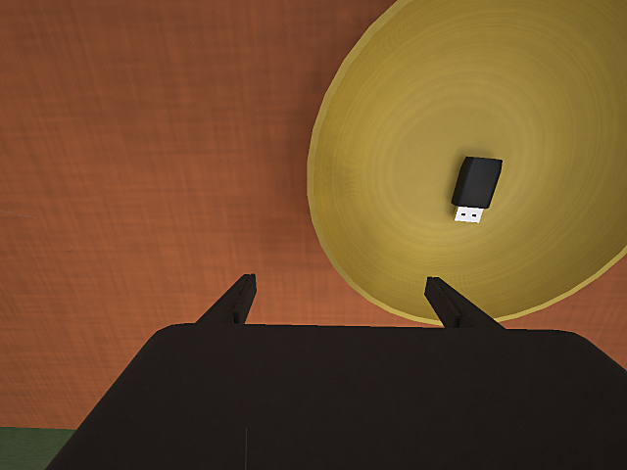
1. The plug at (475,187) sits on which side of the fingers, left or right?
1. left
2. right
2.
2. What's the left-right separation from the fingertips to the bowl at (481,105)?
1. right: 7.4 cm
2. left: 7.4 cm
1.
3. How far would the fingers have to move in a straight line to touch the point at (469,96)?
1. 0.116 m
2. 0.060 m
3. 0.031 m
1.
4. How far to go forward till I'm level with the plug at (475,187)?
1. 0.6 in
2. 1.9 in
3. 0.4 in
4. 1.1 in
2.
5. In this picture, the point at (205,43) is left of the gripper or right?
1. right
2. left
2.
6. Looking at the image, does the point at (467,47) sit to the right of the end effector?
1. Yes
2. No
1.
